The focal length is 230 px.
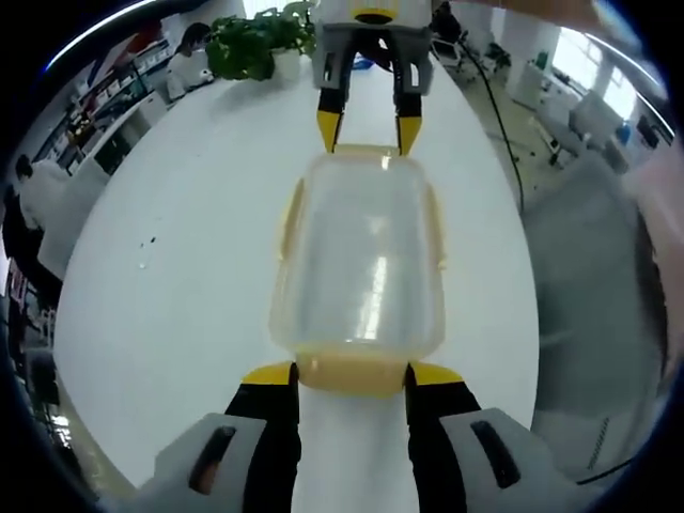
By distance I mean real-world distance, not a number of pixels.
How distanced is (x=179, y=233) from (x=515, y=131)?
115.02 inches

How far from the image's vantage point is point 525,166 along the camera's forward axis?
1.49 m

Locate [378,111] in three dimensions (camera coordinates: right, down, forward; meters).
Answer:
(0.060, -0.296, 0.392)

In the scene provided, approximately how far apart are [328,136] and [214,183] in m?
0.25

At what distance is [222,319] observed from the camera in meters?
0.23

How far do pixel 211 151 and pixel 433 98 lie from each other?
52.5cm

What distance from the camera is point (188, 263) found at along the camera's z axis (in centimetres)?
25.8

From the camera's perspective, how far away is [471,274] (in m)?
0.24

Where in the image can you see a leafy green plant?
(251, 41)

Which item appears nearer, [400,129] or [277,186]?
[400,129]

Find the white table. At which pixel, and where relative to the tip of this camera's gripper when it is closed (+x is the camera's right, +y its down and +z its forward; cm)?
(182,267), offset (-23.3, -3.5, 13.2)

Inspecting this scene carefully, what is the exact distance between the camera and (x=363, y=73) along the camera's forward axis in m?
0.52

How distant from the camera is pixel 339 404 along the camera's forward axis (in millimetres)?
184

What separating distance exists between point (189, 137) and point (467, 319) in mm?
703

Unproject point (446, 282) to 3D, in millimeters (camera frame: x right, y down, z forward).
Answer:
(106, 28, 233)

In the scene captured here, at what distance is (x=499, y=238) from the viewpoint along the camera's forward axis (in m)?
0.25

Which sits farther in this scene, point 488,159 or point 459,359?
point 488,159

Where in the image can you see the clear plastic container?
(361,251)

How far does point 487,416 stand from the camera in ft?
0.17

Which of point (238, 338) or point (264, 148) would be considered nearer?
point (238, 338)
